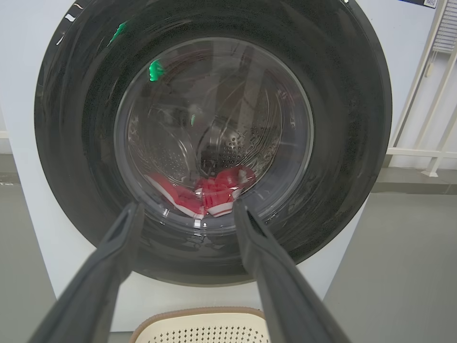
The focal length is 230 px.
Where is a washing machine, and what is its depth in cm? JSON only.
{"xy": [186, 105], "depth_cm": 33.6}
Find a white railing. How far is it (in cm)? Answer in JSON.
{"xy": [440, 153], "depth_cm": 116.2}
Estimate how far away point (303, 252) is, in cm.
36.6
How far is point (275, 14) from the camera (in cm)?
24.0
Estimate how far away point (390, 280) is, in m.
0.675
